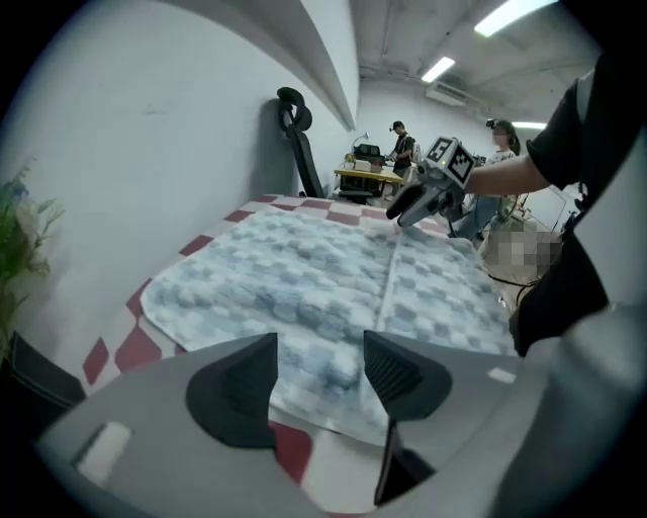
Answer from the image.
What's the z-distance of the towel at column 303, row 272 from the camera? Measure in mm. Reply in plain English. 217 millimetres.
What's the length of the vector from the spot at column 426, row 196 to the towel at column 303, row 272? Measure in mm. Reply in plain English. Close to 258 millimetres.
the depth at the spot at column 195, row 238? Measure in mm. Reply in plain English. It's about 280 millimetres away.
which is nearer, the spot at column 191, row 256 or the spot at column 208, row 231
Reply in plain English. The spot at column 191, row 256 is nearer the lens.
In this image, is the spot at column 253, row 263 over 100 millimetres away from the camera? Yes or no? Yes
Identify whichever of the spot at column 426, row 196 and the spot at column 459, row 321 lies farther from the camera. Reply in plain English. The spot at column 426, row 196 is more distant.
